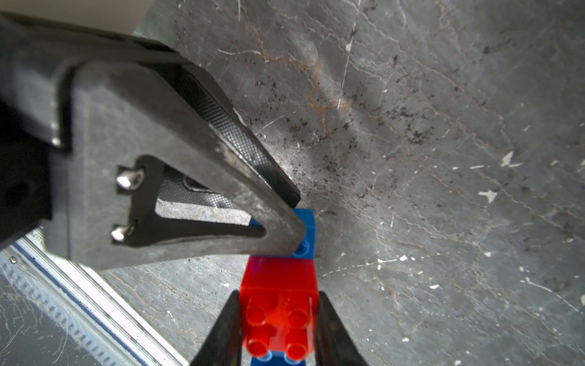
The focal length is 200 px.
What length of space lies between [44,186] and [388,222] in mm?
187

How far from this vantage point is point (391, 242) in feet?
0.55

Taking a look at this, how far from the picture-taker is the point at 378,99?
139 mm

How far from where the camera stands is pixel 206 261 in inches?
8.21

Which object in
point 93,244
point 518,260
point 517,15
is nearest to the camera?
point 93,244

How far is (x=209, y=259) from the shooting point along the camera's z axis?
20.7cm

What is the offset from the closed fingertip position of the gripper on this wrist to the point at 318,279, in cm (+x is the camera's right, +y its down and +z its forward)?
(3.4, 3.3, 9.6)

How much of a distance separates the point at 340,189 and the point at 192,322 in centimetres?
22.5

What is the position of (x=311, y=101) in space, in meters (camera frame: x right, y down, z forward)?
(0.021, -0.055, 0.146)

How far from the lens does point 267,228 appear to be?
8.7cm

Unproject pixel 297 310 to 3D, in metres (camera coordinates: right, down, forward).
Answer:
(0.006, 0.048, 0.083)

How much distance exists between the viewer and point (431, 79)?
13.0 centimetres

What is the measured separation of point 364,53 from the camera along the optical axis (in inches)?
5.20

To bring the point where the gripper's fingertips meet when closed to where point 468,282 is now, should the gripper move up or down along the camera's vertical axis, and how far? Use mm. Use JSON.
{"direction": "down", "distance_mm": 25}

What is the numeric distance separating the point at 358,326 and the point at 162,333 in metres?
0.24

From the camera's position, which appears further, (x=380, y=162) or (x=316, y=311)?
(x=380, y=162)

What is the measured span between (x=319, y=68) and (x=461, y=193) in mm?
132

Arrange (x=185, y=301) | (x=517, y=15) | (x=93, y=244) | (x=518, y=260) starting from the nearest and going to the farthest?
(x=93, y=244) → (x=517, y=15) → (x=518, y=260) → (x=185, y=301)

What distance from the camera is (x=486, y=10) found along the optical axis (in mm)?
117

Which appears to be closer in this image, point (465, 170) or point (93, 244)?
point (93, 244)

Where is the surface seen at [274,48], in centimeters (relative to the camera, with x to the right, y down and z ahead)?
(-0.5, -8.6, 14.0)

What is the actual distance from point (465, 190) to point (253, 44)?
0.587 ft

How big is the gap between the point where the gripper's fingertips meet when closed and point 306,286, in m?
0.02

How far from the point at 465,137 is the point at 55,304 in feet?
1.58

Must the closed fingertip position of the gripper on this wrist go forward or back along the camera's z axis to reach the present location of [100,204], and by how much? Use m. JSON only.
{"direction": "back", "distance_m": 0.035}

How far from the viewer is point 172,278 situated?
0.22m

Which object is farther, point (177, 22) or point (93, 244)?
point (177, 22)
